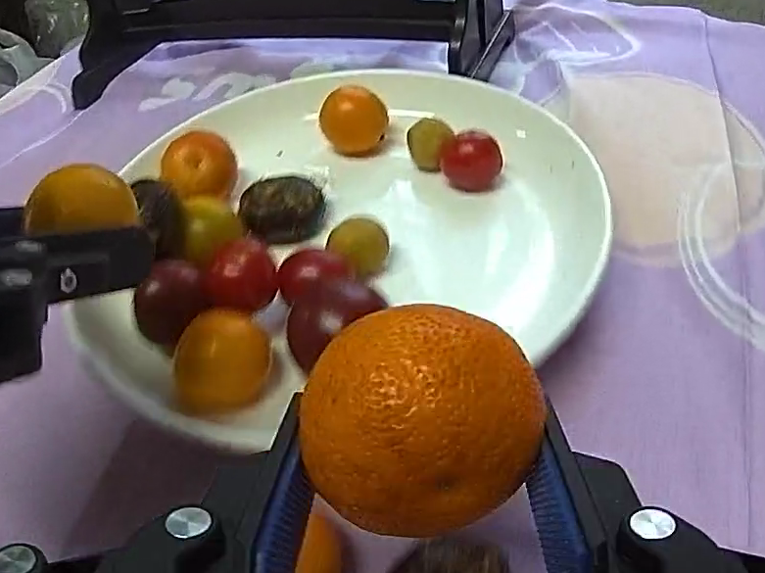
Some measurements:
- what is distance between the plate at x=519, y=255 and the tomato at x=242, y=276
A rough figure will do. Tell me briefly.
- Straight-line distance, the plate at x=519, y=255 to the tomato at x=242, y=276: 5in.
- check: width of the orange at x=421, y=409 < 4in? True or false?
- True.
- What's the depth to the orange at x=421, y=409? A rough figure will do. Answer in a sentence.
- The range from the camera to the orange at x=421, y=409 is 4in.
